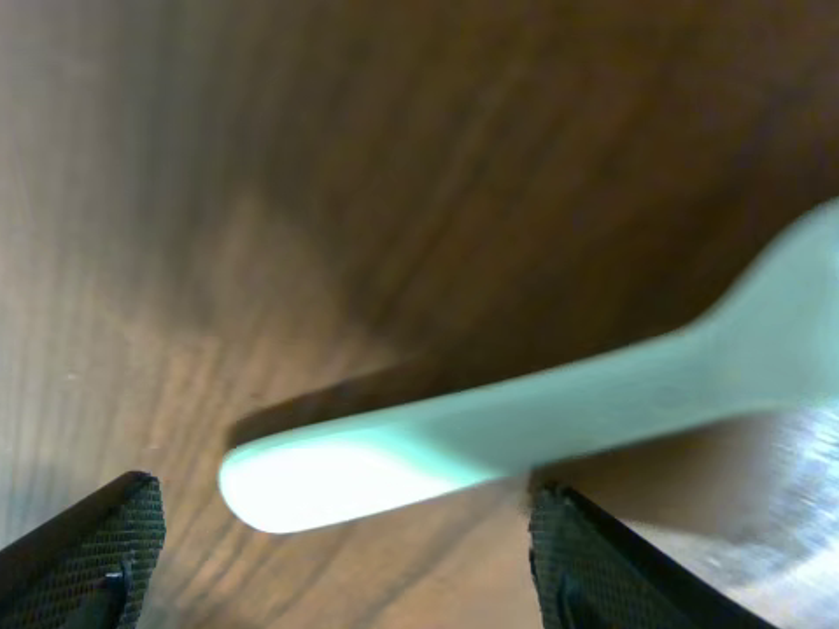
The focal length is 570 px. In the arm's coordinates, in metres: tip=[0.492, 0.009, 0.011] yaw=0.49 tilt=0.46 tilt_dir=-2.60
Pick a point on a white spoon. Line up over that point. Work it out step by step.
White spoon: at (797, 344)
Spot straight below the gripper: (382, 460)
Error right in the picture ≈ 0.054 m
Error up in the picture ≈ 0.039 m
Picture right, in the arm's axes = (cos(yaw), sin(yaw)) = (cos(0.49), sin(0.49)) = (0.882, 0.471)
Picture up, in the arm's axes = (-sin(yaw), cos(yaw)) = (-0.471, 0.882)
Move = error right × picture right + error up × picture up = 0.054 × (0.882, 0.471) + 0.039 × (-0.471, 0.882) = (0.029, 0.060) m
New position = tip + move = (0.492, 0.009) + (0.029, 0.060) = (0.521, 0.069) m
Length of the move = √(0.029² + 0.060²) = 0.067 m
Lined up before the move (within 0.02 m)? 0.067 ≥ 0.02, so no
